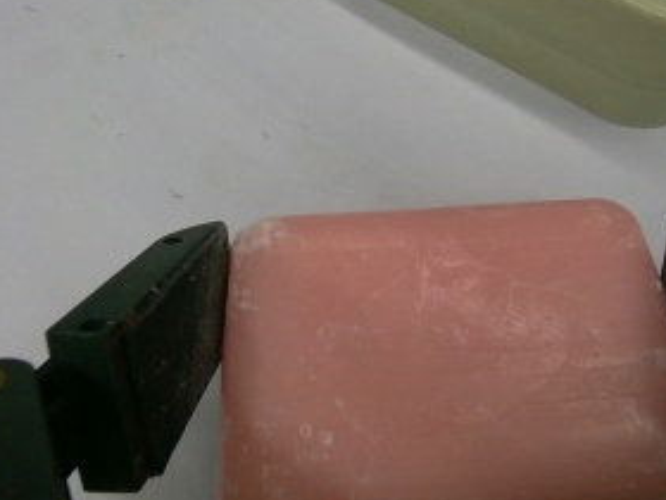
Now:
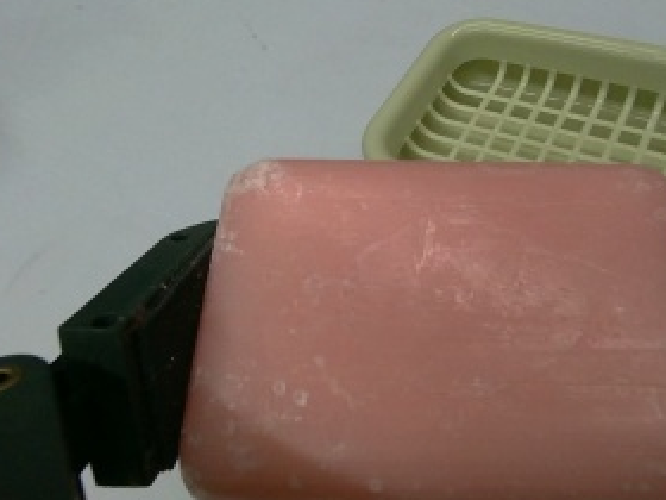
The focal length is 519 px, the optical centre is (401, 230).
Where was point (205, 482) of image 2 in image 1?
on the gripper
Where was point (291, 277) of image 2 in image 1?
moved
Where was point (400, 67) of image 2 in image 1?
out of view
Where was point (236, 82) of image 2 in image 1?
out of view
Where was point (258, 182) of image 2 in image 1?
moved
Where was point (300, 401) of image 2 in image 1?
moved
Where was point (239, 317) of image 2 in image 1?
moved
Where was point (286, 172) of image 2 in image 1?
moved
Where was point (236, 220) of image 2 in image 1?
moved
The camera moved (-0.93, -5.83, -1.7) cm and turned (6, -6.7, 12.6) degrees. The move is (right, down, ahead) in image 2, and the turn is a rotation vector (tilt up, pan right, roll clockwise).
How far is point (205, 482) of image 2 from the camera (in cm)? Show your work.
In image 1: it moves with the camera, so can't triangulate
Depth by eye ≈ 6.2 cm
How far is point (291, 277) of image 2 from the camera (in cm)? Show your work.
In image 1: it moved, so can't triangulate
Depth by eye ≈ 7.2 cm
